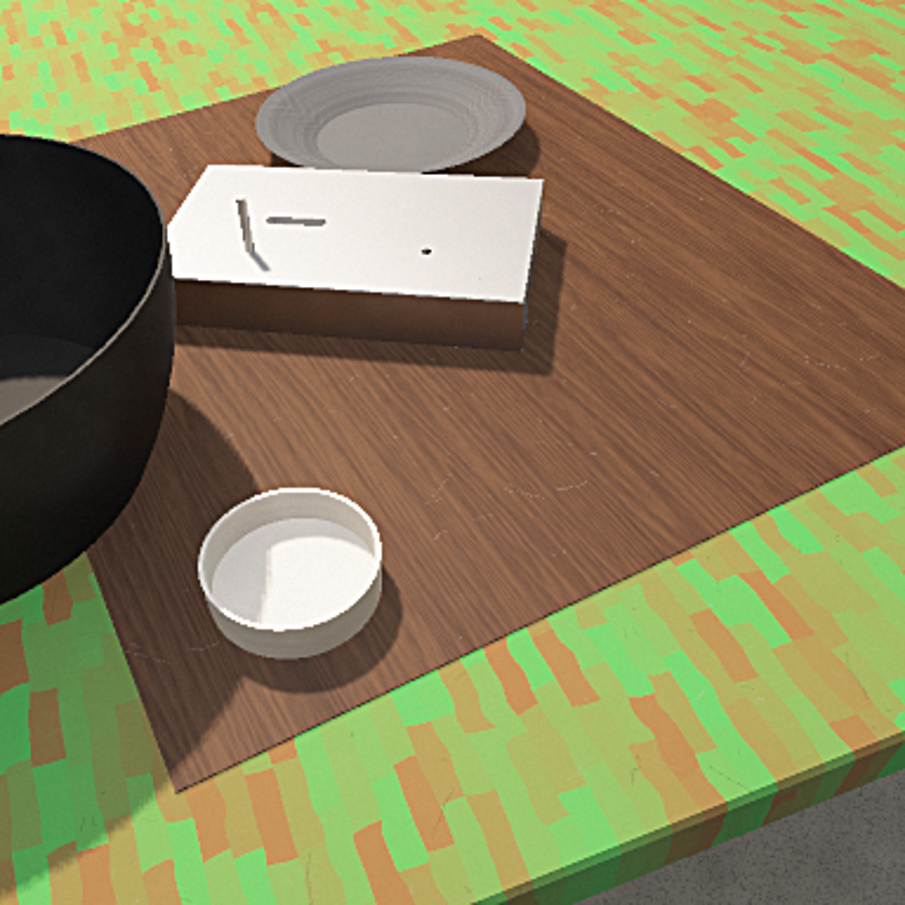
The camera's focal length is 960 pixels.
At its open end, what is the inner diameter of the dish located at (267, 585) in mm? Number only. 62
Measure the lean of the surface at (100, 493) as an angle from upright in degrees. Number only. 20
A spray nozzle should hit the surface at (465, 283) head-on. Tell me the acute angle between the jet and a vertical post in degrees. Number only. 0
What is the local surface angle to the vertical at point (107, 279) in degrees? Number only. 19
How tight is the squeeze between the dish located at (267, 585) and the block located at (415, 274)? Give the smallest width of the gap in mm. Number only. 116
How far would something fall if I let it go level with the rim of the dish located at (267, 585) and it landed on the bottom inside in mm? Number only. 15
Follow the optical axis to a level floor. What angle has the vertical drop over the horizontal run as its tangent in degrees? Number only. 44
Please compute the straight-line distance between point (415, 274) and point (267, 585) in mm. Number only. 172
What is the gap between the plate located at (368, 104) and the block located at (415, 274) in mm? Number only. 8
